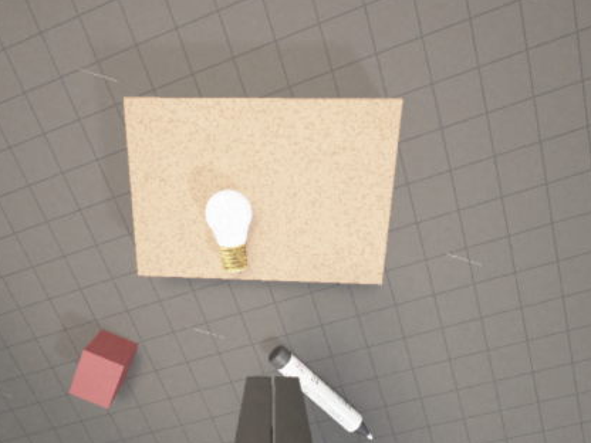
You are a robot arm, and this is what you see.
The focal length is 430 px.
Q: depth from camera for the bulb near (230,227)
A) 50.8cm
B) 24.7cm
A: B) 24.7cm
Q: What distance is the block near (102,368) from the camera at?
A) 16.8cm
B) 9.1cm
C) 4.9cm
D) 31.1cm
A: D) 31.1cm
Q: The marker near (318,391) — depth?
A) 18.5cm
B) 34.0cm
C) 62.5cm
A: B) 34.0cm
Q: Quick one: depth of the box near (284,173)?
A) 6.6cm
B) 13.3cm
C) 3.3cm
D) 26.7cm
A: D) 26.7cm
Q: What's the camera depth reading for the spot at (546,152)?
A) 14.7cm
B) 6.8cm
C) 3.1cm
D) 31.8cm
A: D) 31.8cm
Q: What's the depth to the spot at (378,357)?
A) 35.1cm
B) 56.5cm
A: A) 35.1cm
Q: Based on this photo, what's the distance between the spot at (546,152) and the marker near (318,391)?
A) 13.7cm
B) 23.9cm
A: B) 23.9cm
